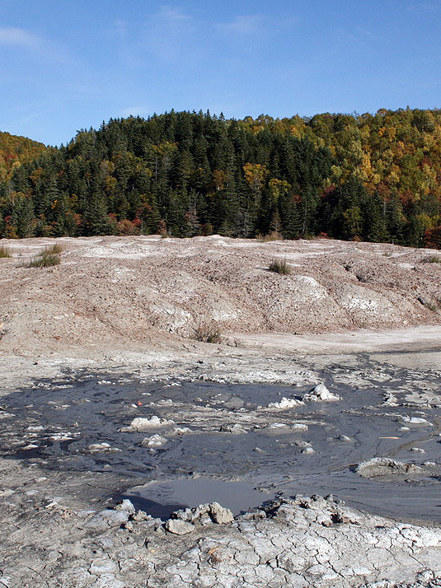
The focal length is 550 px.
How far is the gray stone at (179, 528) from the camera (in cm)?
307.2
